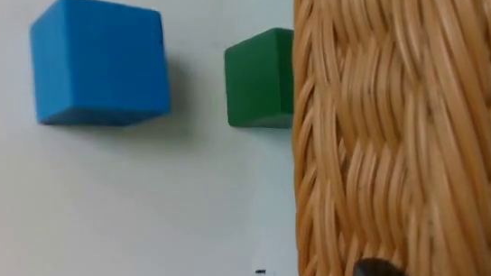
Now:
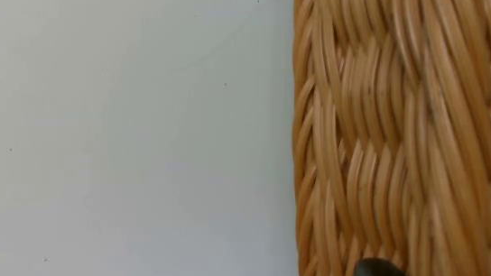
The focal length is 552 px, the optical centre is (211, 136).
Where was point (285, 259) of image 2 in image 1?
out of view
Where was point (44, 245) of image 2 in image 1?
out of view
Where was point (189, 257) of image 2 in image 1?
out of view
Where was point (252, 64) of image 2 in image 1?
out of view
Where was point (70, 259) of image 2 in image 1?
out of view
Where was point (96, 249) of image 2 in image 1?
out of view
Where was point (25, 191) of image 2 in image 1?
out of view
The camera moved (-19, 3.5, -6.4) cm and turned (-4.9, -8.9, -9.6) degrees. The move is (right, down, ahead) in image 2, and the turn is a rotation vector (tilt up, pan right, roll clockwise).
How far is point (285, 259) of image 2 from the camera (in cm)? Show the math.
Match in image 1: out of view, so can't triangulate
Estimated depth ≈ 30.9 cm
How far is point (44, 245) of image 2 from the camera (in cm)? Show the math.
Match in image 1: out of view, so can't triangulate
Estimated depth ≈ 25.2 cm
